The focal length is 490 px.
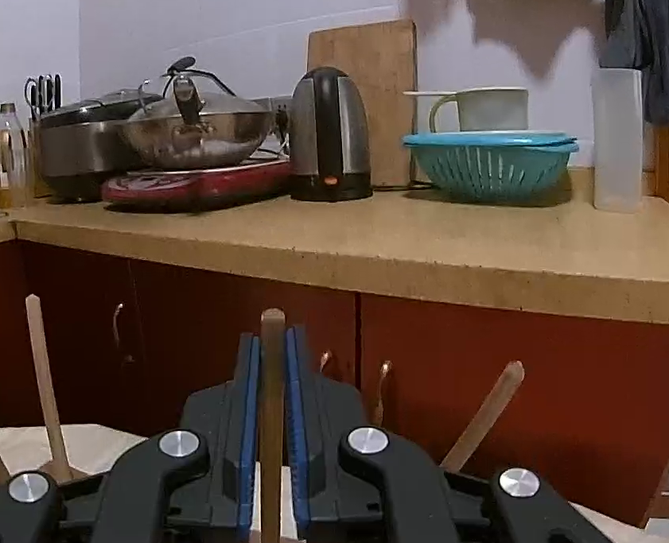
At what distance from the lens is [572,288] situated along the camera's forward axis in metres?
0.39

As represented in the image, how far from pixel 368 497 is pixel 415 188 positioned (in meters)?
0.91

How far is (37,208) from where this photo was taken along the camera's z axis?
931 millimetres

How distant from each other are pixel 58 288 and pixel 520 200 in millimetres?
807

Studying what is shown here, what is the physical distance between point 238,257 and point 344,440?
1.583ft

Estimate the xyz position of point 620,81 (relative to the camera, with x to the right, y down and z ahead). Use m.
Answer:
(0.429, -0.260, 0.584)

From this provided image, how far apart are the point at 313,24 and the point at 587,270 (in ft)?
2.93

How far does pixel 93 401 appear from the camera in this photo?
0.82 meters

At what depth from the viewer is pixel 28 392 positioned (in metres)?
0.86

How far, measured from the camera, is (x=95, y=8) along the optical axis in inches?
52.53

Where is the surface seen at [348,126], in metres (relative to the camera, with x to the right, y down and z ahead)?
(0.025, -0.237, 0.778)

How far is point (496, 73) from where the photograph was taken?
34.79 inches

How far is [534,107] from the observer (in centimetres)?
86.9

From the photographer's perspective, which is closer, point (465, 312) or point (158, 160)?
point (465, 312)

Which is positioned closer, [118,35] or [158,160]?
[158,160]

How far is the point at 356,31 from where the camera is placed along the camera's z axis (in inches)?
38.07

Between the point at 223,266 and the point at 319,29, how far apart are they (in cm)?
72.7

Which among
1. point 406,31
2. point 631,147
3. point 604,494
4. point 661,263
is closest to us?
point 661,263

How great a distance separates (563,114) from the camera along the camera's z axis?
84.7 cm

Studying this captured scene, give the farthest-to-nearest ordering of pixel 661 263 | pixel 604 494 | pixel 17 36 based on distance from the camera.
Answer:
1. pixel 17 36
2. pixel 604 494
3. pixel 661 263

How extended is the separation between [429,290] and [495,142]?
322 millimetres

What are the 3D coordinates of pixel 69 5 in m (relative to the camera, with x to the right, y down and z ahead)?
(-0.913, -0.929, 1.342)

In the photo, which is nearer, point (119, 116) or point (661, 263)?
point (661, 263)
